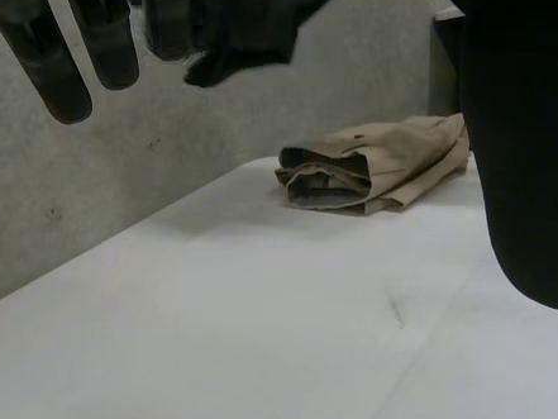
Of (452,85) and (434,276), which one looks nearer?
(434,276)

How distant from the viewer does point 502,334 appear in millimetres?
365

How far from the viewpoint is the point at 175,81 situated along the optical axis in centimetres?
86.0

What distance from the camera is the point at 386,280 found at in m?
0.469

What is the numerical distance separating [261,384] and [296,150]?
0.383m

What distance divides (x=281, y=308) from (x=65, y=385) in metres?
0.204

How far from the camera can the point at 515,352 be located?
34.5 cm

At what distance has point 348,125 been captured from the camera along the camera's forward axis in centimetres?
130.9

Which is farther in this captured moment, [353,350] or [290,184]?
[290,184]

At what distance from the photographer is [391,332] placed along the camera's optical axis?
0.396 meters

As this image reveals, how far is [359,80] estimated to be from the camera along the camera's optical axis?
133.9 cm

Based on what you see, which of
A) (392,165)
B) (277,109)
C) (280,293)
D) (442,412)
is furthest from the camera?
(277,109)

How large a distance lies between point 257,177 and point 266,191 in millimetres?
97

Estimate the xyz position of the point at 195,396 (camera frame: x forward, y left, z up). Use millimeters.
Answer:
(373, 64, -144)

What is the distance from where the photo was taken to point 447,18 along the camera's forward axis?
169.8 cm

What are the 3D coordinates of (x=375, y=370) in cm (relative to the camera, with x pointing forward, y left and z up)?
(35.9, -7.0, -11.7)

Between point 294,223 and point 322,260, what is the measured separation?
0.120 m

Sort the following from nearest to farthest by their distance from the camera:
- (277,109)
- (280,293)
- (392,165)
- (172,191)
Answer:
(280,293) → (392,165) → (172,191) → (277,109)

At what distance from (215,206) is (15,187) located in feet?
0.947

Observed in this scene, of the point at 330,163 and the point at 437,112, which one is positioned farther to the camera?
the point at 437,112

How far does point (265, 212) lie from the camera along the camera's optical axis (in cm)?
71.3

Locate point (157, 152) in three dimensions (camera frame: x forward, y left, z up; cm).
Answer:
(83.9, 20.5, 9.6)

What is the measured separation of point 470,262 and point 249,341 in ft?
0.711
